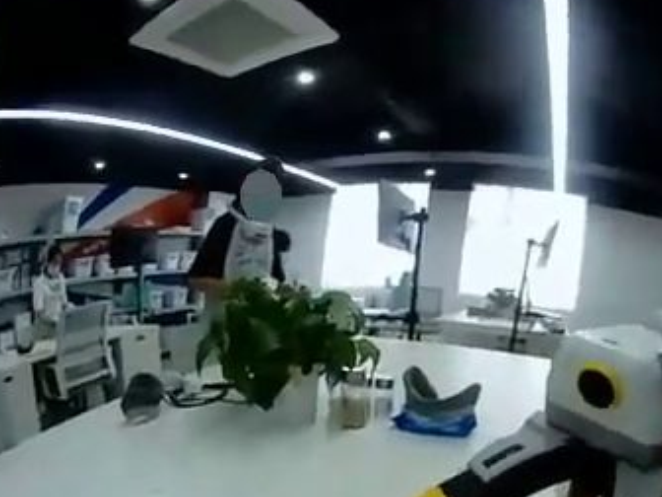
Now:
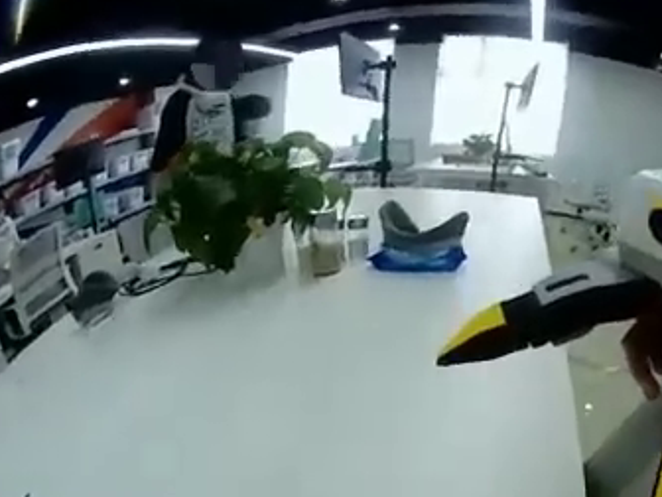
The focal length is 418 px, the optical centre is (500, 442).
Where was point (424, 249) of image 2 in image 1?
[441, 415]
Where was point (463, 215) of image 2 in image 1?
[477, 386]
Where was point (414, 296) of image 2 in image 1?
[429, 459]
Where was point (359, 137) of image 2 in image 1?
[392, 280]
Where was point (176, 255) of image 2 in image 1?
[219, 378]
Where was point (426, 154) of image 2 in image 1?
[453, 305]
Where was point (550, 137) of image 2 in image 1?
[570, 288]
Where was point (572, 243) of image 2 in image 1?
hidden
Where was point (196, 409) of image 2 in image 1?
out of view
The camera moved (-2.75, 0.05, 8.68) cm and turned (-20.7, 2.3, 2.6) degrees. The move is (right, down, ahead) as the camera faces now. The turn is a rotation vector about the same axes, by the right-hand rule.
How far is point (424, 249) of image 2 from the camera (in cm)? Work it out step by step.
Same point in image 1: (441, 415)
Lens distortion: too large to triangulate
Depth by eye ~ 68.0 cm
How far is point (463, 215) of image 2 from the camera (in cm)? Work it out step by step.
Same point in image 1: (477, 386)
Lens distortion: too large to triangulate
Depth by eye ~ 67.0 cm
